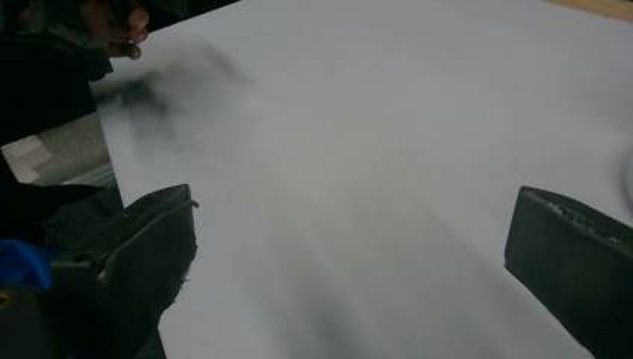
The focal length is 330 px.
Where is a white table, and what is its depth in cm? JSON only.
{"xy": [387, 127], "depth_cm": 28.0}
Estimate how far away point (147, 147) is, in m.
0.306
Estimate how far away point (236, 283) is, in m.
0.206
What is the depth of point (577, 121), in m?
0.255
